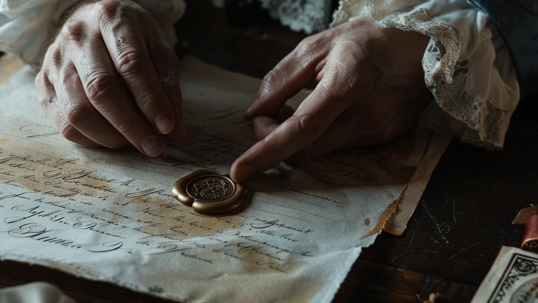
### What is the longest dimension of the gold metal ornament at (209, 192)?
48 mm

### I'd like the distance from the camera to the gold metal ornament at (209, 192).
485 mm

